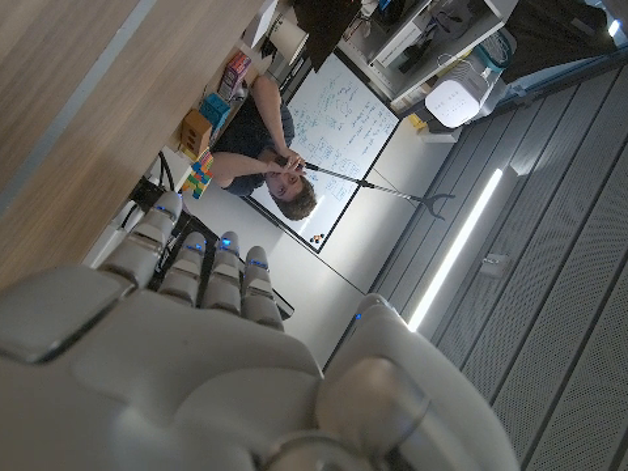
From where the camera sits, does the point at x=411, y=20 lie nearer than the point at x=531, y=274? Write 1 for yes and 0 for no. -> 0
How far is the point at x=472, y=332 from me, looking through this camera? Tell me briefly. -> 5.5 feet from the camera.
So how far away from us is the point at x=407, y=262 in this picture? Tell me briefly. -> 8.1 feet or so.
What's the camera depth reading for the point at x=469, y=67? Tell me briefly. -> That's 6.4 feet.
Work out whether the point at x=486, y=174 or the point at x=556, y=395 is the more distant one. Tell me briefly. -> The point at x=486, y=174 is deeper.
